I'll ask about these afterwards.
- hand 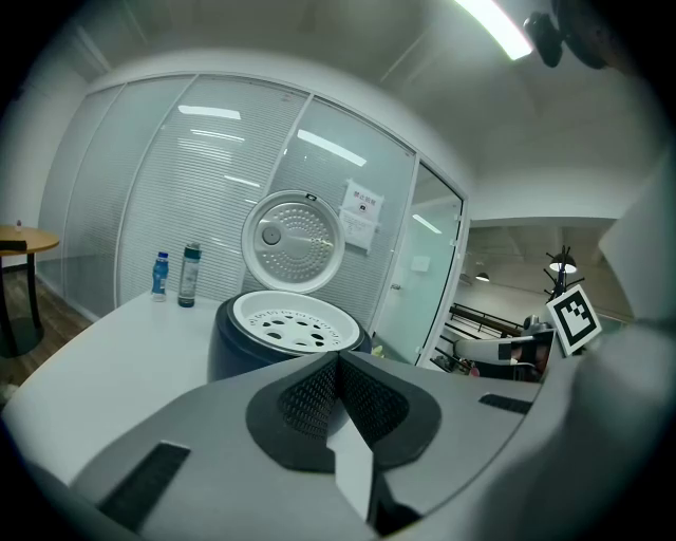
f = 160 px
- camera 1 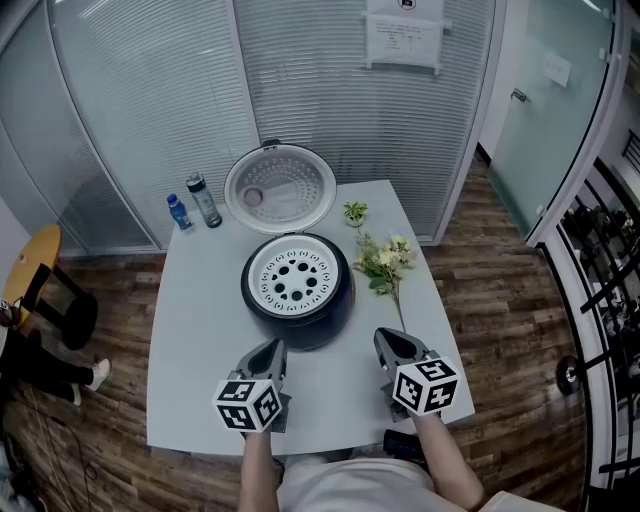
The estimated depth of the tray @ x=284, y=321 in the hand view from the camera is 12.0 inches.
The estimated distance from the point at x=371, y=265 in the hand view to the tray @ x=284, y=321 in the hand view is 42.3 inches.
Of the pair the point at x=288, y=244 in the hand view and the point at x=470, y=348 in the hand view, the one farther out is the point at x=288, y=244 in the hand view.
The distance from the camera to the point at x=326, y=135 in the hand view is 39.8 inches.
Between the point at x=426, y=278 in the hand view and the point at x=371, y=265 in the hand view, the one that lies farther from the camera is the point at x=426, y=278 in the hand view.
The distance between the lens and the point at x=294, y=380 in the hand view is 2.7 inches.
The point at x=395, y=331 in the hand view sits 85.2 inches from the camera.
